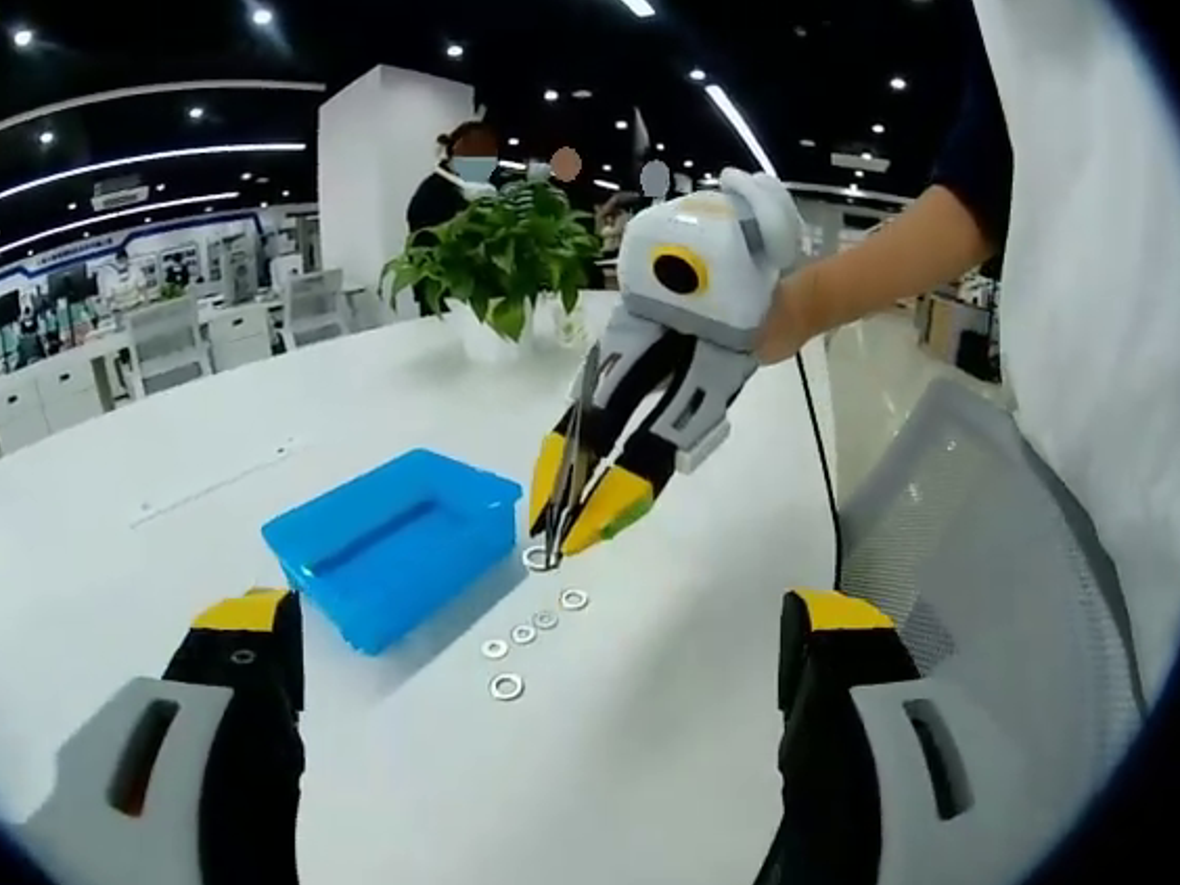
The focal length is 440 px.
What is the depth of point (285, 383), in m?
0.779
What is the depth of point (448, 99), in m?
3.094
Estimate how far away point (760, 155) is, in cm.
425.1
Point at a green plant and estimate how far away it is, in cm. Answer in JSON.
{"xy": [498, 262], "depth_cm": 65.9}
